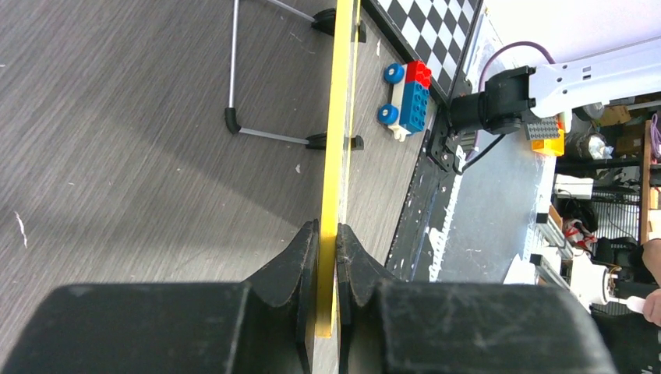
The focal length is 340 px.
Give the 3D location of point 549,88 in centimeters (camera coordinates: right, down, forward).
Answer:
(29.5, -13.6, 44.8)

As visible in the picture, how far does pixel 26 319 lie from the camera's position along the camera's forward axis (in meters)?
0.233

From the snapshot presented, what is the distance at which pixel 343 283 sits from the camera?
0.085 m

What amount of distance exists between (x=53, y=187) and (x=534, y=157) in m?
0.978

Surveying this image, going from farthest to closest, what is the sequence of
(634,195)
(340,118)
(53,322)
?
(634,195)
(340,118)
(53,322)

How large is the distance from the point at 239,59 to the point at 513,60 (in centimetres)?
70.4

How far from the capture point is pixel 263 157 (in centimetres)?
35.9

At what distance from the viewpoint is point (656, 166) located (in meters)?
2.370

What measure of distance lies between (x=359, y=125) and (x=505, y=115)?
0.224m

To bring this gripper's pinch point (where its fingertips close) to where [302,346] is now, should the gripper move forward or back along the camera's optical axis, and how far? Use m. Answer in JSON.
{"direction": "back", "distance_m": 0.063}

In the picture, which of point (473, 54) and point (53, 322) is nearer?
point (53, 322)

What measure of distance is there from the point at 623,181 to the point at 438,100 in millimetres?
3653

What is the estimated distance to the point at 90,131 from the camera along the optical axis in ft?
0.852

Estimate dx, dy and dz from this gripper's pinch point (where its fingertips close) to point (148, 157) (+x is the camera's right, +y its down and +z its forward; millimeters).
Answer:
(-153, -45, 136)

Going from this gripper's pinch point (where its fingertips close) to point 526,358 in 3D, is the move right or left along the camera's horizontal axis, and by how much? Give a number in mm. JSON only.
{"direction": "right", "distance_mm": 20}

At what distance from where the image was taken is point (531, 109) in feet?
1.530

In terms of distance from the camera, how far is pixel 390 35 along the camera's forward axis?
0.488 metres

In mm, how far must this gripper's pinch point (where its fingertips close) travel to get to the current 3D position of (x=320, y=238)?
24

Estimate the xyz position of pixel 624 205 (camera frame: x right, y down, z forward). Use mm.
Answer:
(2877, 156, 3251)

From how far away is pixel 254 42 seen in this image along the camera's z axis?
354 millimetres

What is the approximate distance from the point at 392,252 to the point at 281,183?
0.213 m

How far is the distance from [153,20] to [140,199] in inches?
6.12

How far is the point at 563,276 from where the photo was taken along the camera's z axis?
983 mm

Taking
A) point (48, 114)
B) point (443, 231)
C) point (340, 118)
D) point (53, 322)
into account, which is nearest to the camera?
point (53, 322)

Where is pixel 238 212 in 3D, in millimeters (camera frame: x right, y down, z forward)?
(-92, 23, 338)

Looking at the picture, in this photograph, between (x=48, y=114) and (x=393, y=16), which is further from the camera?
(x=393, y=16)

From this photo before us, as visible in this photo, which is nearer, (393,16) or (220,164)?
(220,164)
